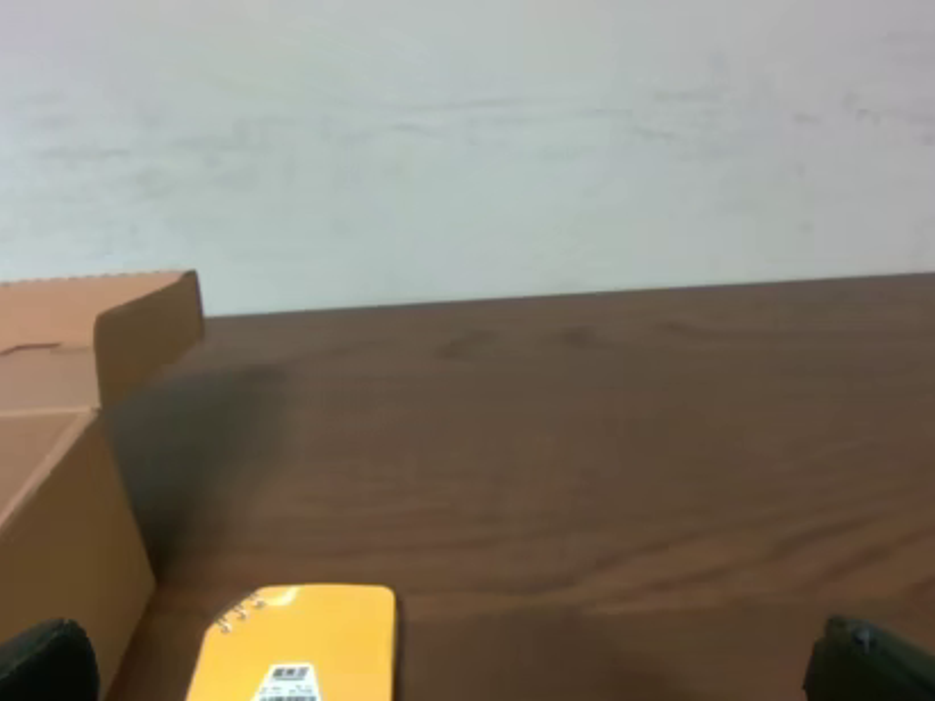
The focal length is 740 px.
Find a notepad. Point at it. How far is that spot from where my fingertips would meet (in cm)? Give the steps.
Where the fingertips would meet: pixel (442, 677), depth ≈ 9.5 cm
Notepad: pixel (292, 690), depth ≈ 28.1 cm
Forward = object depth − fingertip depth = 28.1 − 9.5 = 18.6 cm
Right of the fingertips ≈ -5.8 cm
Down from the fingertips ≈ 7.3 cm
Straight-line distance = √(forward² + right² + down²) = √(18.6² + (-5.8)² + 7.3²) = 20.8 cm
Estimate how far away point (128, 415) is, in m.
0.493
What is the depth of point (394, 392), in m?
0.497
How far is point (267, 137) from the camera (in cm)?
54.2
